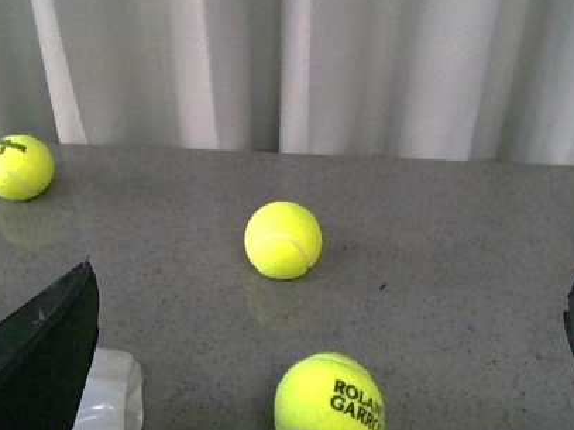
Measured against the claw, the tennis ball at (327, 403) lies right.
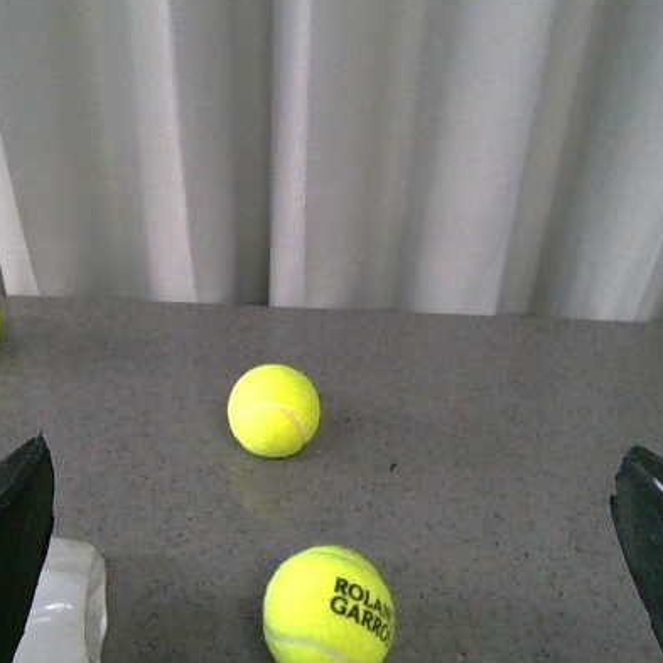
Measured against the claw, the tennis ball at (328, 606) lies right.
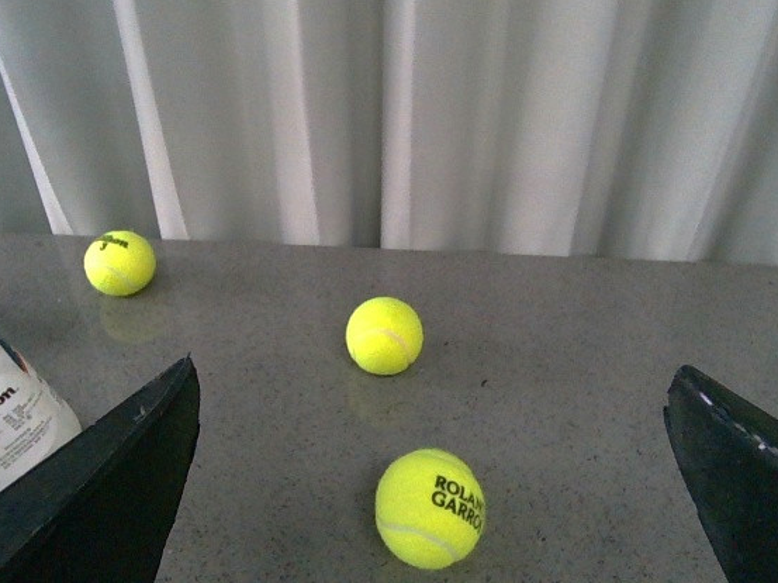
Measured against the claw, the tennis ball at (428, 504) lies right.
